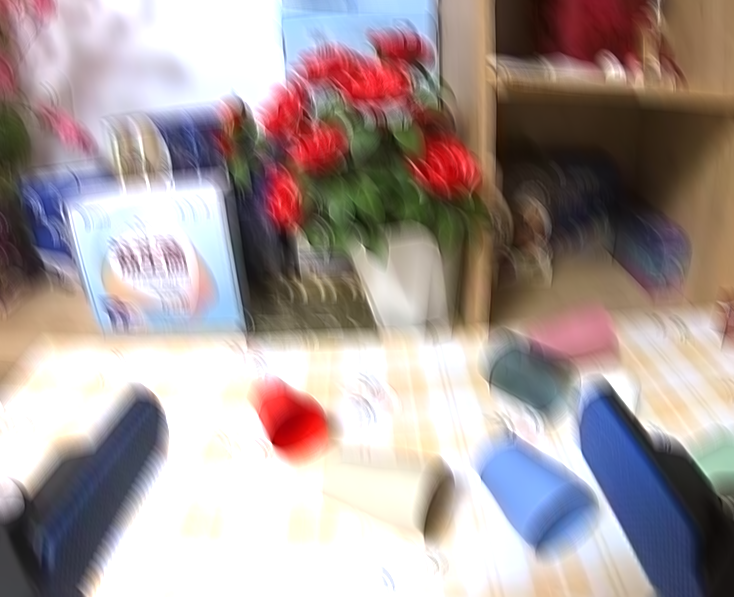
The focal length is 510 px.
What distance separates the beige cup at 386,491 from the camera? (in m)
The depth is 0.413 m.
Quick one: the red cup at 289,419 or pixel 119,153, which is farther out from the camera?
Pixel 119,153 lies farther out.
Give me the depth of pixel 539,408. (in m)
It's about 0.556 m away.
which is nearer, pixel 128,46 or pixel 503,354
Pretty sure it's pixel 503,354.
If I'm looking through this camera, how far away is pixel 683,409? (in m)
I'd say 0.532 m.
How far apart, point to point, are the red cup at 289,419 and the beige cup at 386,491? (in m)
It's about 0.169 m.
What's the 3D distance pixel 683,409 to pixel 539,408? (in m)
Around 0.192 m.
